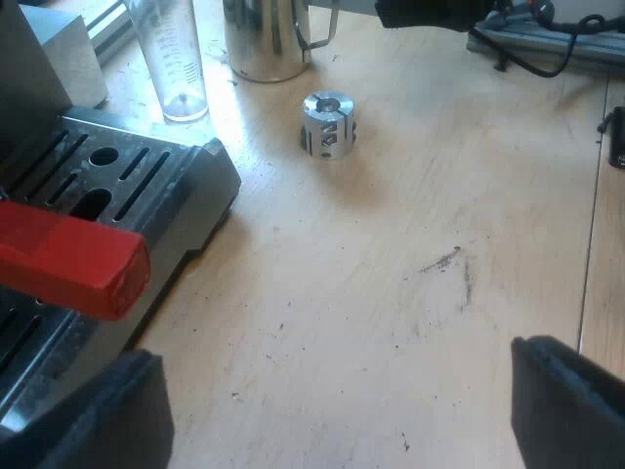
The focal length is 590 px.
the small slotted metal cylinder at (328,132) width (real): 4.2 centimeters.
